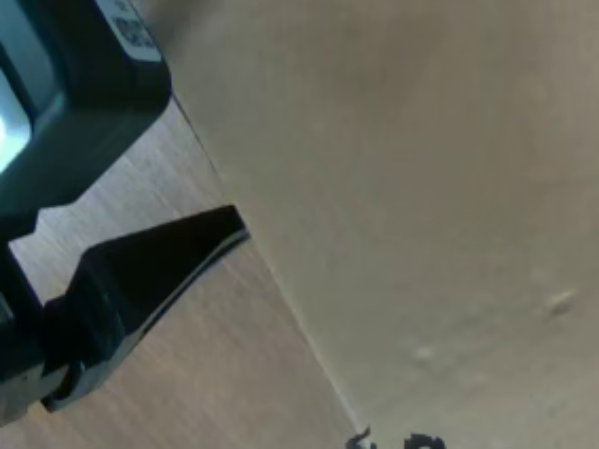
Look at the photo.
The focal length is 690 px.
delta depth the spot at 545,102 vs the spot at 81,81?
About 0.036 meters
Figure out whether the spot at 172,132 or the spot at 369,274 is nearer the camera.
The spot at 369,274
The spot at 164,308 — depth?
About 0.180 meters
